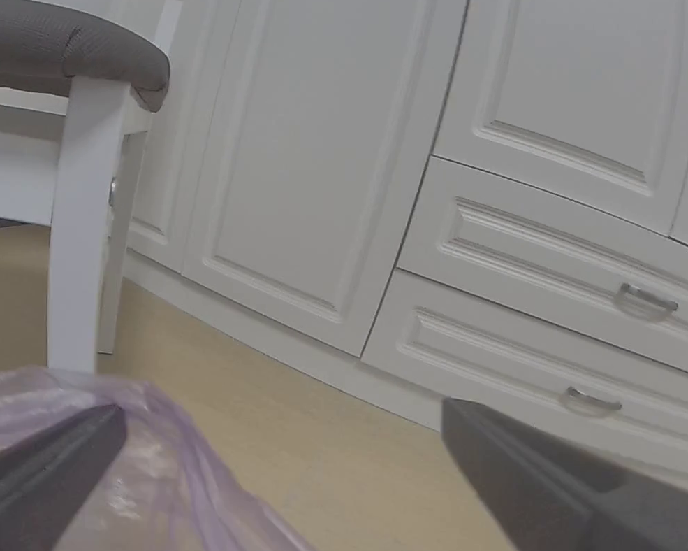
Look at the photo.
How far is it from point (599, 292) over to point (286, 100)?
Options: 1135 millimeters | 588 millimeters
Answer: 588 millimeters
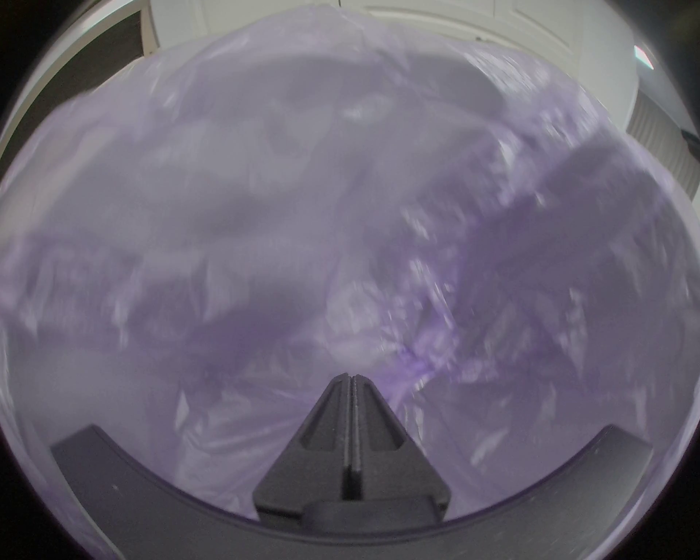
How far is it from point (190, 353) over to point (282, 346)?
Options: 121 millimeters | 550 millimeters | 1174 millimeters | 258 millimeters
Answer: 121 millimeters
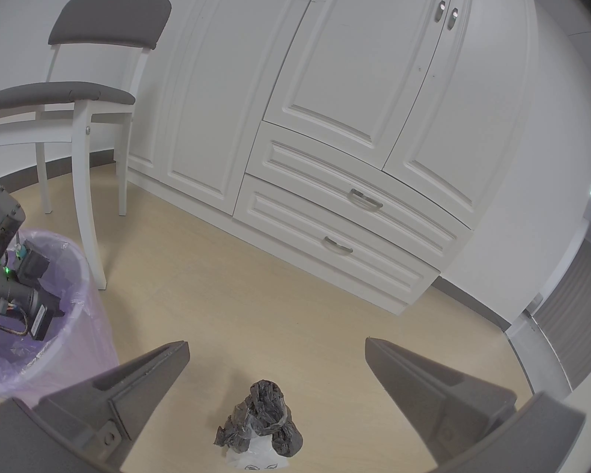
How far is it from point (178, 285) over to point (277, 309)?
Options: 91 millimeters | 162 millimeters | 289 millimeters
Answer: 289 millimeters
